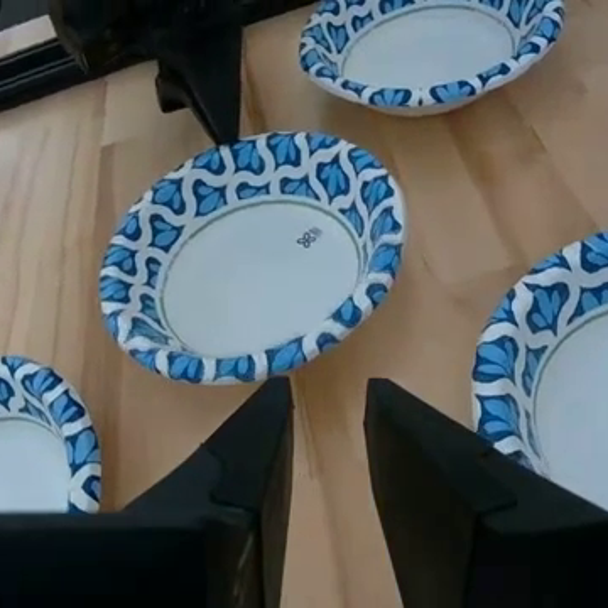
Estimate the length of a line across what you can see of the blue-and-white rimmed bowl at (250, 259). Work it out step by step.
Actual span ~ 17.6 cm
Edge pixels: (119, 340), (388, 174)
Span in pixels = sqrt((388 - 119)**2 + (340 - 174)**2) = 316 px
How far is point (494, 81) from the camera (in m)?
0.335
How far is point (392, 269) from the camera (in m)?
0.271
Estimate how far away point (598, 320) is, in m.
0.269
